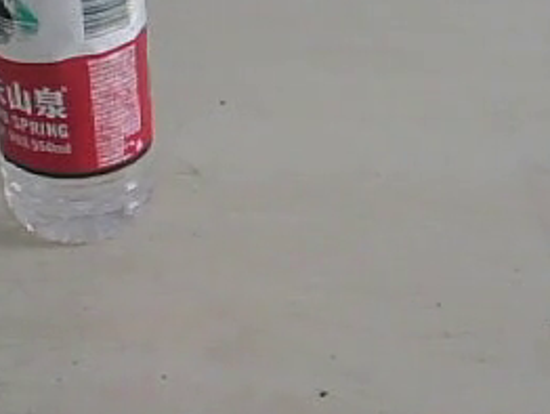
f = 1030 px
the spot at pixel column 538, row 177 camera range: 0.49 m
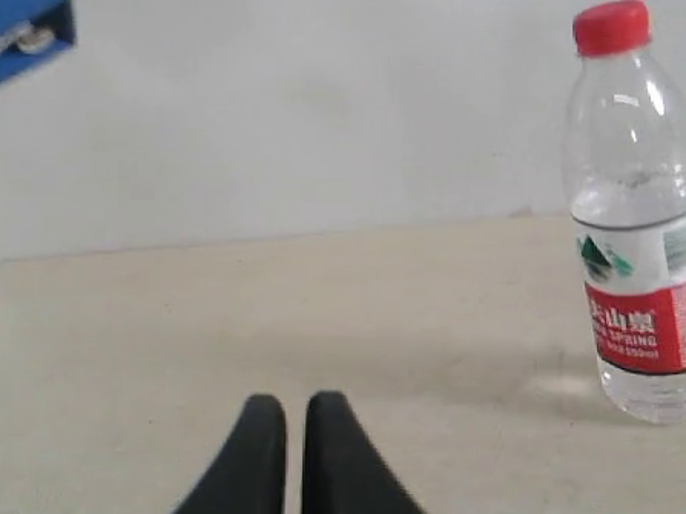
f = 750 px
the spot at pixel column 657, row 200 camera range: 0.38 m
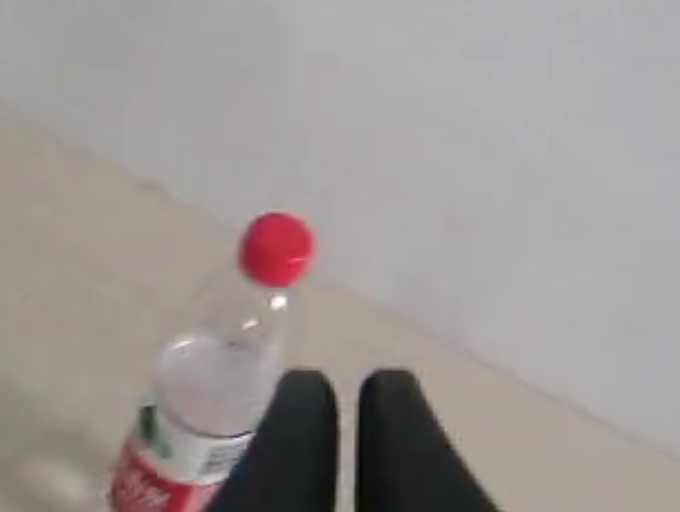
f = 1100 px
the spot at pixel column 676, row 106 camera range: 0.65 m
